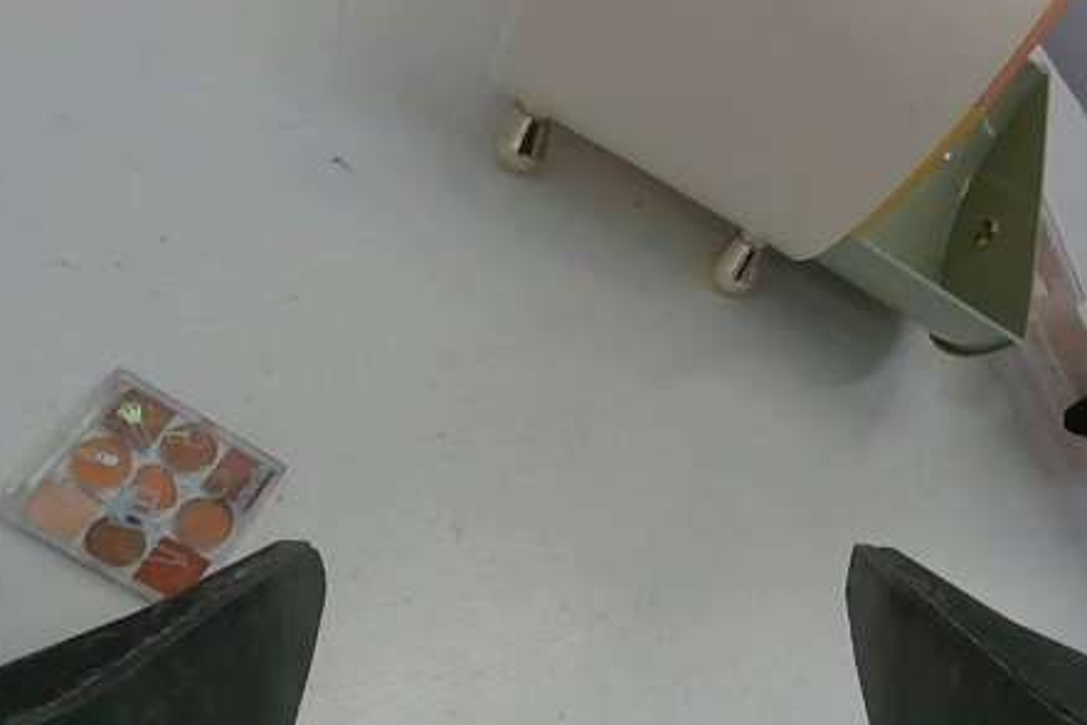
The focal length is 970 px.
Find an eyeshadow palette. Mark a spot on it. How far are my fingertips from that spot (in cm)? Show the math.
Where the fingertips would meet: pixel (580, 567), depth ≈ 14.9 cm
Eyeshadow palette: pixel (149, 491), depth ≈ 34.4 cm
Forward = object depth - fingertip depth = 34.4 - 14.9 = 19.5 cm
Right of the fingertips ≈ -16.1 cm
Down from the fingertips ≈ -0.5 cm
Straight-line distance = sqrt(forward^2 + right^2 + down^2) = sqrt(19.5^2 + (-16.1)^2 + (-0.5)^2) = 25.3 cm
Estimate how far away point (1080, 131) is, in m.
0.727
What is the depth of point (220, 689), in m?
0.114
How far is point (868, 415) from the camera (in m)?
0.512
